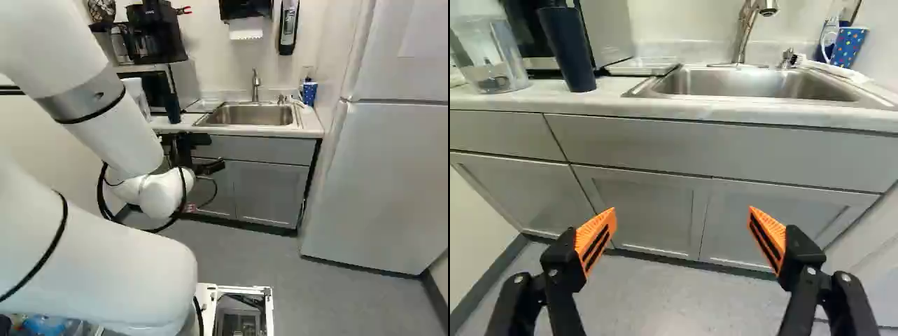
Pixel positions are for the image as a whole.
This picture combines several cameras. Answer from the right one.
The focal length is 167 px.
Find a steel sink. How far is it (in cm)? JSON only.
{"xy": [744, 82], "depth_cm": 70.6}
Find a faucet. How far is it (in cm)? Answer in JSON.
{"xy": [744, 31], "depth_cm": 60.4}
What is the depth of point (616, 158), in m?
0.474
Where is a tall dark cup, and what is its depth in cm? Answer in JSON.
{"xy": [568, 49], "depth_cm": 36.7}
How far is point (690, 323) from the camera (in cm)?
67.5
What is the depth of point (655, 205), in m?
0.601
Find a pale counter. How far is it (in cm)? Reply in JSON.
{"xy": [615, 93], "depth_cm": 42.0}
